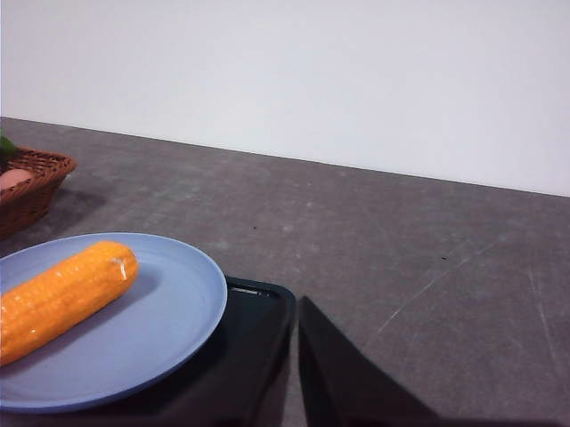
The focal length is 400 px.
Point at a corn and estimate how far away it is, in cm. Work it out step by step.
Pixel: (61, 298)
Opposite edges: (45, 271), (75, 324)
Size in pixels = sqrt((75 - 45)**2 + (324 - 271)**2) = 61 px
Actual size ~ 4.3 cm
Depth = focal length * actual size / size in pixels = 400 * 4.3 / 61 = 28.2 cm
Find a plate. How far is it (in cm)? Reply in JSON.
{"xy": [168, 334], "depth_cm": 30.5}
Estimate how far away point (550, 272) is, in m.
0.46
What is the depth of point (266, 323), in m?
0.10
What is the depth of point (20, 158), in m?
0.48
